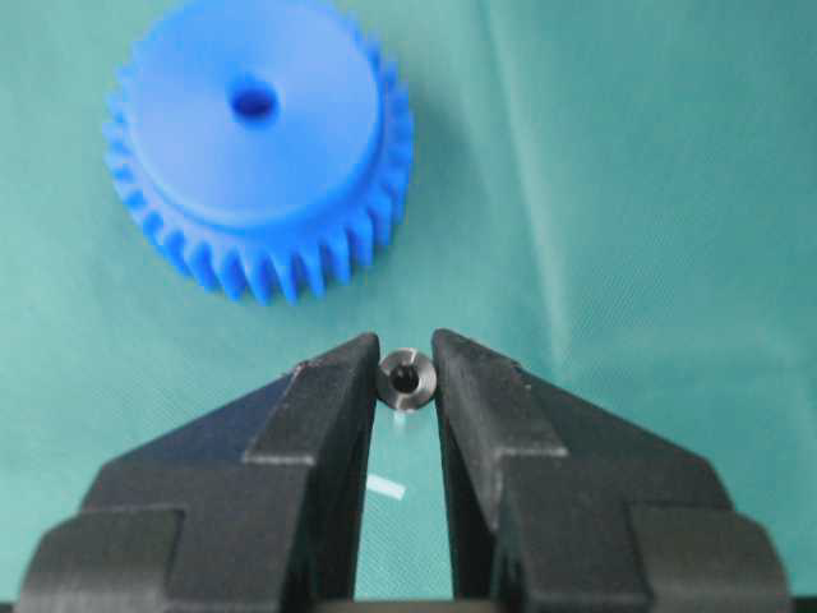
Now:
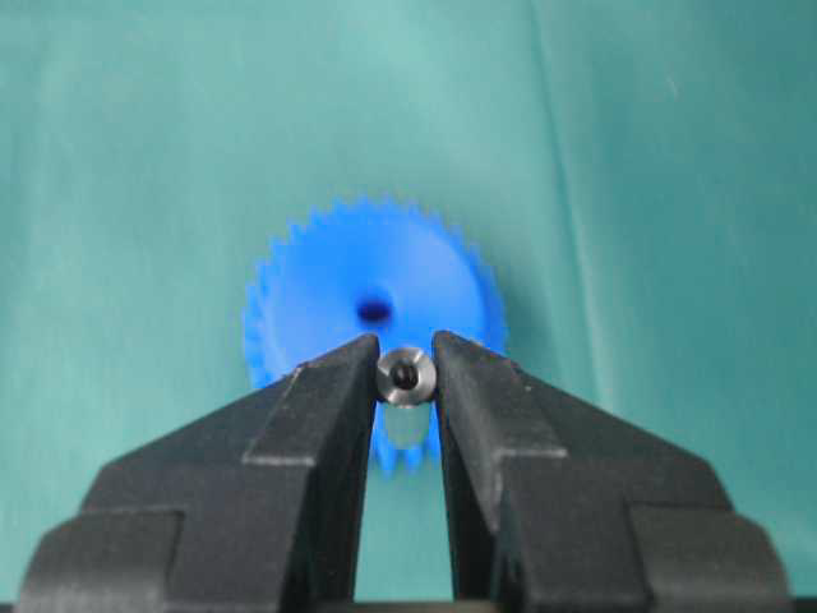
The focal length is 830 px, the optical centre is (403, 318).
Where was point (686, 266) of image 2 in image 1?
[620, 61]
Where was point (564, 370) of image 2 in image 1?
[488, 182]
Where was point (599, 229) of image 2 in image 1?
[520, 26]
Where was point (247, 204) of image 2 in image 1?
[116, 23]
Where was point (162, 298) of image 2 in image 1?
[24, 131]
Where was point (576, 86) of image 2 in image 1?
out of view
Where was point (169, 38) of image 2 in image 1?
out of view
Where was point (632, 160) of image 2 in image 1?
out of view
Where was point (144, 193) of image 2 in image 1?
out of view
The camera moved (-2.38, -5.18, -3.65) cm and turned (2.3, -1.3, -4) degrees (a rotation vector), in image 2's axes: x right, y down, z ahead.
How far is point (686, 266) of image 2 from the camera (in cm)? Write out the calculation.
In image 1: (620, 61)
Lens distortion: small
Corrected for the turn = (620, 61) rotated by (-2.3, 1.3, 4) degrees = (654, 112)
Disparity in y = 112 - 266 = -154 px
Pixels from centre = 112 - 318 = -206 px
Depth = (focal length · move down - pixels from centre · move ahead) / disparity = (830 · (-5.18) - (-206) · (-3.65)) / (-154) = (-4299.4 - 751.9) / (-154) = -5051.3 / (-154) = 32.8 cm
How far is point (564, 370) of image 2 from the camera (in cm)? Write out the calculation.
In image 1: (488, 182)
Lens distortion: small
Corrected for the turn = (488, 182) rotated by (-2.3, 1.3, 4) degrees = (515, 223)
Disparity in y = 223 - 370 = -147 px
Pixels from centre = 223 - 318 = -95 px
Depth = (focal length · move down - pixels from centre · move ahead) / disparity = (830 · (-5.18) - (-95) · (-3.65)) / (-147) = (-4299.4 - 346.75) / (-147) = -4646.15 / (-147) = 31.6 cm
